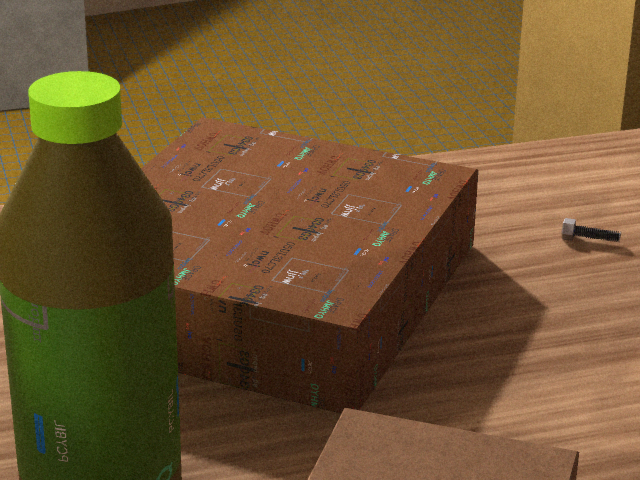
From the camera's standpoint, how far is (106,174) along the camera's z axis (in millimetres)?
513

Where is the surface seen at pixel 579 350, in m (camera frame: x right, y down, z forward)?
(0.114, 0.048, 0.681)

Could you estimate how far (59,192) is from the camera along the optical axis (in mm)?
510

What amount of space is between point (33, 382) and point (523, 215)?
0.331 m

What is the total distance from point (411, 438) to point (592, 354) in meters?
0.142

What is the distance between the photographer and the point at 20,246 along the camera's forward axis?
0.515 m

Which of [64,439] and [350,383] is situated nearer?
[64,439]

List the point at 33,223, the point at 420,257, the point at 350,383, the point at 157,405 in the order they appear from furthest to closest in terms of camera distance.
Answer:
the point at 420,257 > the point at 350,383 > the point at 157,405 > the point at 33,223

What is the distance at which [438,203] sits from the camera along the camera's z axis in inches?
27.94

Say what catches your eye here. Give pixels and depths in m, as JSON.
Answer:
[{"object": "box", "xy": [305, 257], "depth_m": 0.664}, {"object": "bolt", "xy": [587, 232], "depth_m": 0.765}]

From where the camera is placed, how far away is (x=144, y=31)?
2785 mm

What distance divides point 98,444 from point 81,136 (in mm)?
113

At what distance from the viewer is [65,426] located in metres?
0.541

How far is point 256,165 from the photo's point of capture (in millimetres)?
742

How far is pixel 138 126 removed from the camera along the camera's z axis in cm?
242.8

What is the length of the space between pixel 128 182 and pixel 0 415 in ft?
0.525

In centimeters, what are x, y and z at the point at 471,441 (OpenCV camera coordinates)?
(5.5, 7.3, 56.6)

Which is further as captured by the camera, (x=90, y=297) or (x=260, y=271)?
(x=260, y=271)
